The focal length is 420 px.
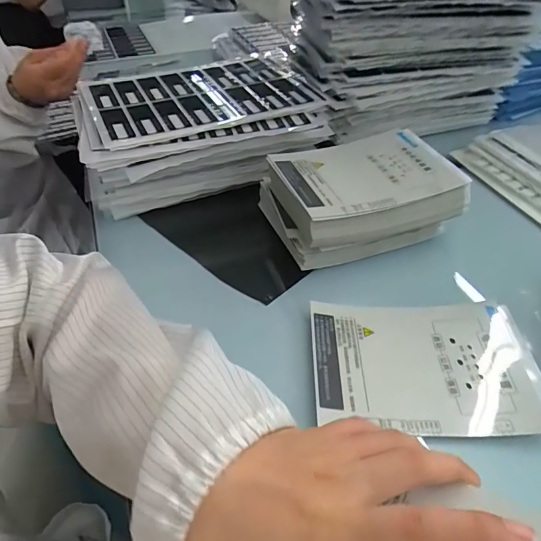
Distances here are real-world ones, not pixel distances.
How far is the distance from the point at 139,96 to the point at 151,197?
151mm

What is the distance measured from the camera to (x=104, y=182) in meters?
0.489

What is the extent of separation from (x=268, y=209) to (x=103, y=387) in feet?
1.073

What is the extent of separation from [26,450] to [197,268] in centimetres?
46.9

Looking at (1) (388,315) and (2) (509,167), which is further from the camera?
(2) (509,167)

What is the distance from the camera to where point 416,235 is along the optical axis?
48.4 centimetres

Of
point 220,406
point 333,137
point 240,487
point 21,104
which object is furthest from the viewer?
point 21,104

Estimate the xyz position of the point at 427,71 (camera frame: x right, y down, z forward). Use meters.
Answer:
(0.213, -0.271, 0.576)

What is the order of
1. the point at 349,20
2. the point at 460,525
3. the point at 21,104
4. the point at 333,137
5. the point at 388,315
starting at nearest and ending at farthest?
the point at 460,525, the point at 388,315, the point at 349,20, the point at 333,137, the point at 21,104

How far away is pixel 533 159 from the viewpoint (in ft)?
1.892

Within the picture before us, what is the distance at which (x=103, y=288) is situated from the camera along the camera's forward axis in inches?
12.84

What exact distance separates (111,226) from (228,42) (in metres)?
0.612

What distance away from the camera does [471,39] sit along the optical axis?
21.40 inches

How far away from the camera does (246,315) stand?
17.06 inches

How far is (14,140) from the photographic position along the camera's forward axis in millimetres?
625

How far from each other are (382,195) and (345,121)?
0.681 ft

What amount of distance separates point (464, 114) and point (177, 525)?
0.677 m

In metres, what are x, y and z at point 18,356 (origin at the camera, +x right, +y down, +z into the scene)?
(-0.180, 0.061, 0.302)

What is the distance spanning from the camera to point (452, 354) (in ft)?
1.231

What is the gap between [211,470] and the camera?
0.664ft

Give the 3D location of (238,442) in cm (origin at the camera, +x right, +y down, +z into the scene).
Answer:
(-1.7, 8.8, 21.8)

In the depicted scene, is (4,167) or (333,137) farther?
(4,167)

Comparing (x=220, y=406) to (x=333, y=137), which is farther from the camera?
(x=333, y=137)
